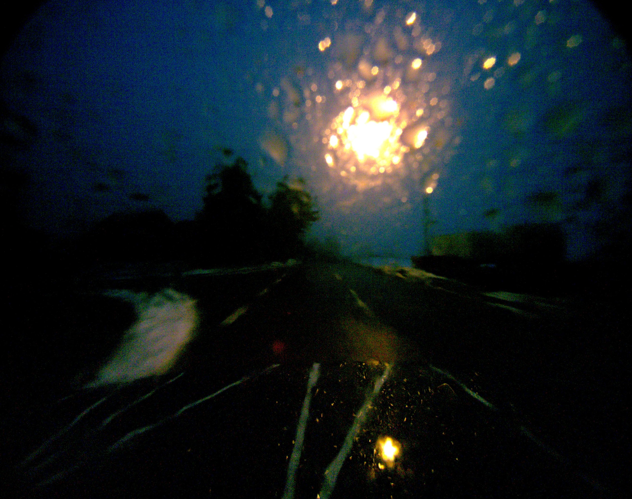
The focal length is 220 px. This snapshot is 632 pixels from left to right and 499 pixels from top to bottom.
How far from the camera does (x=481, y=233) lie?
14253 millimetres

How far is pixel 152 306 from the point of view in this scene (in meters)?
6.87

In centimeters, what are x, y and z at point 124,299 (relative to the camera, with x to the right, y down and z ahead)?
(-718, 177, 827)

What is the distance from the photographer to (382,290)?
8468mm

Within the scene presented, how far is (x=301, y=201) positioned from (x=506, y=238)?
3300cm

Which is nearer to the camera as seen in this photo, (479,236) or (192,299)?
(192,299)

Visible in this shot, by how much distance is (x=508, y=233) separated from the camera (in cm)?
1351

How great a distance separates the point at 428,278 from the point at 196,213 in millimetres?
25342

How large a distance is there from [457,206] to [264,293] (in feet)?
26.3

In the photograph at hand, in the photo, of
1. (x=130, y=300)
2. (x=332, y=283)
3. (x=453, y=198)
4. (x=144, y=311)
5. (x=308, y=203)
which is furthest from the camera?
(x=308, y=203)

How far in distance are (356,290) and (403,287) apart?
2153 mm

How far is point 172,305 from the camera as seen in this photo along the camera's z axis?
6657 mm

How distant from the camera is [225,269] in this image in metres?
21.2

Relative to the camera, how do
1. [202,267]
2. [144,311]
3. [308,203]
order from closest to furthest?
[144,311] < [202,267] < [308,203]

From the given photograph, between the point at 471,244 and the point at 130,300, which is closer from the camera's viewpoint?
the point at 130,300

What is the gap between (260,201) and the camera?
27.3 m

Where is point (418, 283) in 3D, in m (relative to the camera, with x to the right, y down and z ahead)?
(4.58, 1.41, 10.02)

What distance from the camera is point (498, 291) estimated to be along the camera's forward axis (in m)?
11.5

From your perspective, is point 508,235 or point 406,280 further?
point 508,235

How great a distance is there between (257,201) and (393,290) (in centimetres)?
2315

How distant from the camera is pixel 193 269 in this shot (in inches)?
801

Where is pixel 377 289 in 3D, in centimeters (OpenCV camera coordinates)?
(234, 147, 865)

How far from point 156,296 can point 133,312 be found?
181 centimetres
